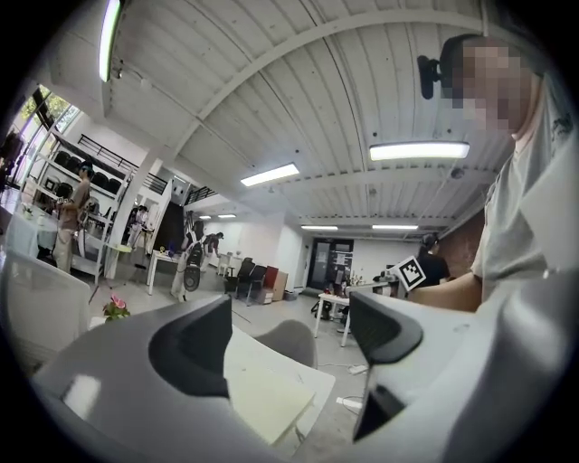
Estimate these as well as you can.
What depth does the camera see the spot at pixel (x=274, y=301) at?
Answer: 3.754 m.
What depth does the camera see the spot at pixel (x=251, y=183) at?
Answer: 2.432 m.
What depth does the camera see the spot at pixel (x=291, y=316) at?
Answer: 2.793 m.
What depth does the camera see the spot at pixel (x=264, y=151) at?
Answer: 2.153 m.
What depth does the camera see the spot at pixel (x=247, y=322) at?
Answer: 2.068 m.
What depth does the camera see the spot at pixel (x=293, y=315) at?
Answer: 2.946 m.
